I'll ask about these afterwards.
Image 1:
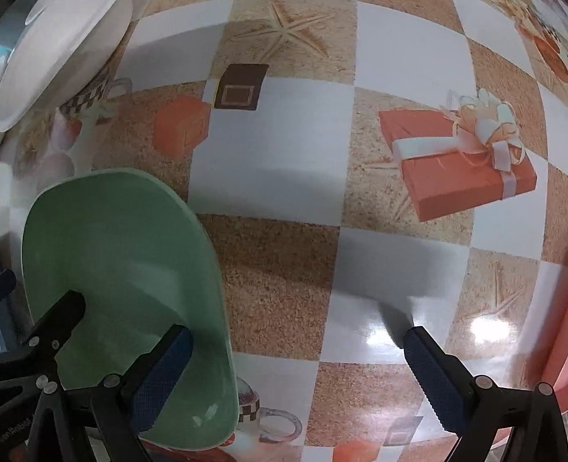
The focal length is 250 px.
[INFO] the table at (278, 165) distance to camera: 0.10 meters
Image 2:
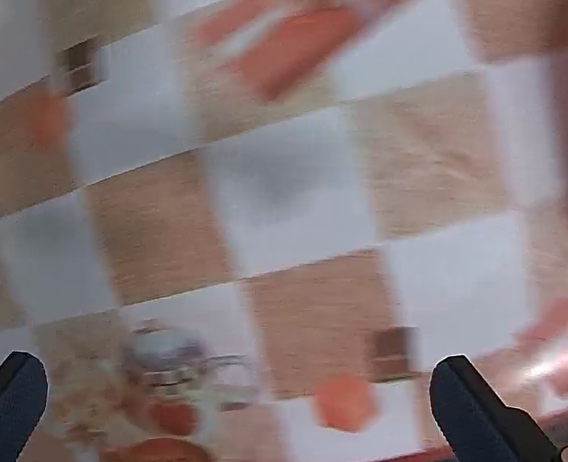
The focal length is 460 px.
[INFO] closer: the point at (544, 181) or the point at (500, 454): The point at (500, 454)
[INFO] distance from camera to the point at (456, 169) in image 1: 0.09 meters
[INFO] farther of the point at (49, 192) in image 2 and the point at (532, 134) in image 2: The point at (49, 192) in image 2
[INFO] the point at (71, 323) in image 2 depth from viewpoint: 0.23 meters
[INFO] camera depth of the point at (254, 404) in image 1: 0.11 meters
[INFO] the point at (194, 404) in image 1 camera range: 0.10 meters
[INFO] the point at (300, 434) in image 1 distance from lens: 0.11 meters
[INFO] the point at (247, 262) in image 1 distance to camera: 0.11 meters
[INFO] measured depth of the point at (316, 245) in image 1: 0.10 meters
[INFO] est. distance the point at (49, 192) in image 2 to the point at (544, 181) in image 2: 0.25 meters
